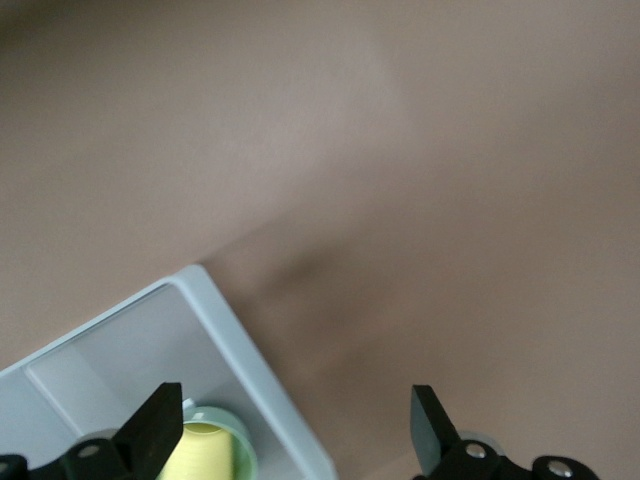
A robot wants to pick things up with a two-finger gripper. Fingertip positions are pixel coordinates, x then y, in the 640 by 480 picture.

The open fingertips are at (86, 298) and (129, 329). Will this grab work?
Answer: Yes

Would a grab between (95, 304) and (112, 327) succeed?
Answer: Yes

